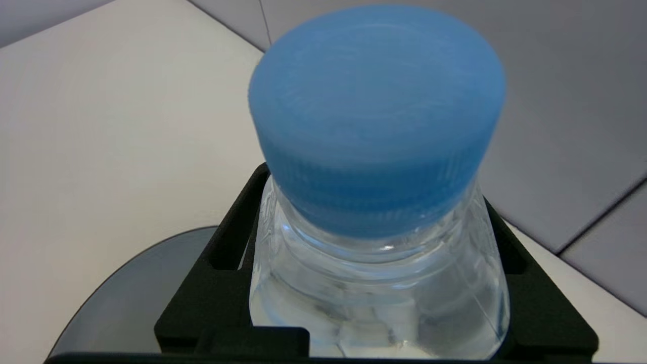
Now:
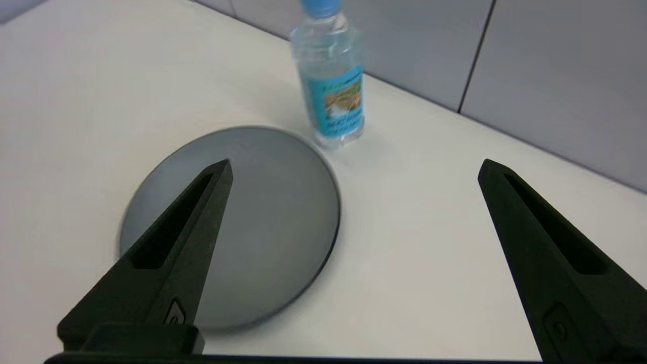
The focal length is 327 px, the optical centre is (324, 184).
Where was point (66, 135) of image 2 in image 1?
[51, 182]
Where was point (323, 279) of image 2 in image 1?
out of view
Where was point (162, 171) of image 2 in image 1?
[133, 267]
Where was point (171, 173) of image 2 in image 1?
[144, 274]
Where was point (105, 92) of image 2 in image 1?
[111, 132]
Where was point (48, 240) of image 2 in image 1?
out of view
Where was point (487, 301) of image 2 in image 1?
out of view
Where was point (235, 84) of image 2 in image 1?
[259, 146]
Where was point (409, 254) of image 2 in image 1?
out of view
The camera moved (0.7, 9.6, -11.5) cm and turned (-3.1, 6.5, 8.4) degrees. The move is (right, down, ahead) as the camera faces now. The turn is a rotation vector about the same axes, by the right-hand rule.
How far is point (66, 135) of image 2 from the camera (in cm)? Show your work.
Same point in image 1: (51, 182)
Lens distortion: small
Without the rotation = (51, 182) rotated by (3.1, -6.5, -8.4) degrees = (-17, 210)
Parallax in x = -17 − 66 = -83 px
Pixels from centre = -17 − 324 = -341 px
Depth = (focal length × move right − pixels from centre × move ahead) ÷ parallax = (327 × 0.7 − (-341) × (-11.5)) ÷ (-83) = (228.9 − 3921.5) ÷ (-83) = -3692.6 ÷ (-83) = 44.5 cm
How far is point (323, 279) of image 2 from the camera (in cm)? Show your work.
Same point in image 1: out of view, so can't triangulate
Depth ≈ 29.9 cm
